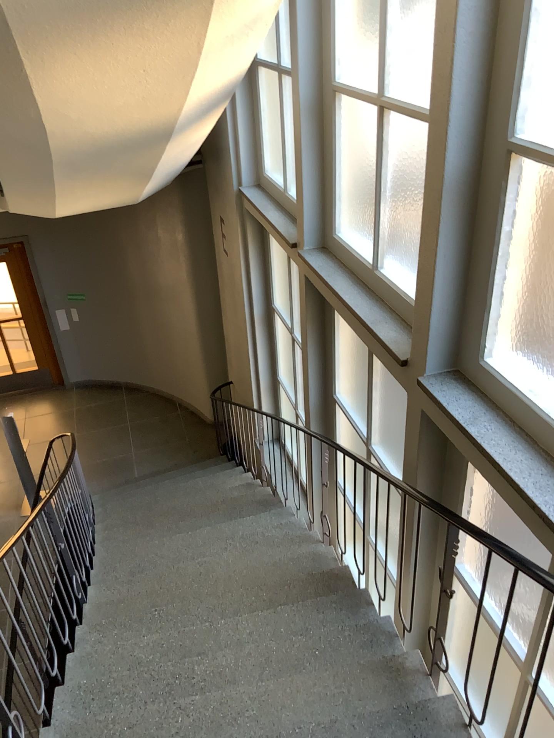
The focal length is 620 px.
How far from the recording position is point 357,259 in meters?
3.60

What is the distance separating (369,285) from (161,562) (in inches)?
95.4

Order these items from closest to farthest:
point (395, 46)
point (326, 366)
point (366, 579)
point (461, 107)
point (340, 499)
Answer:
1. point (461, 107)
2. point (395, 46)
3. point (366, 579)
4. point (340, 499)
5. point (326, 366)

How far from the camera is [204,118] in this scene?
3949mm

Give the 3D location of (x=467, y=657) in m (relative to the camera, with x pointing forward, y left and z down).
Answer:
(2.20, -0.69, 1.06)

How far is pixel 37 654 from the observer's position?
2.68 m

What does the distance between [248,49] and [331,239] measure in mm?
1239

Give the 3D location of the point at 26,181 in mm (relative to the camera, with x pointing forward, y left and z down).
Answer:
(4461, 1810, -1301)

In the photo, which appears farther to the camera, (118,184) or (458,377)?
(118,184)

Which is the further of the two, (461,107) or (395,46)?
(395,46)

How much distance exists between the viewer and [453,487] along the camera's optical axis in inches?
114

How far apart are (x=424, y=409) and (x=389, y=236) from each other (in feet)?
2.99

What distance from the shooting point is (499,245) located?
7.57 ft

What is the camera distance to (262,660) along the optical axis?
9.33 feet

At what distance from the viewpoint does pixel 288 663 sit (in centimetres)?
280

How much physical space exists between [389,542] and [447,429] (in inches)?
31.7

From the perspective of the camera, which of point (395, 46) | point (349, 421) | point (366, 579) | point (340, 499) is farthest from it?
point (349, 421)

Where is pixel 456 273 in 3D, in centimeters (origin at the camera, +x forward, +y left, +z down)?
(249, -73, -35)

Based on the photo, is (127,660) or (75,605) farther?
(75,605)

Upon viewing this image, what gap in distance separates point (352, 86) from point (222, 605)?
2924 mm

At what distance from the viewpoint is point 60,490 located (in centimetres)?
400

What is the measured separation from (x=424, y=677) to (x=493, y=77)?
229cm

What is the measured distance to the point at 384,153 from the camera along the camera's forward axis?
9.96ft
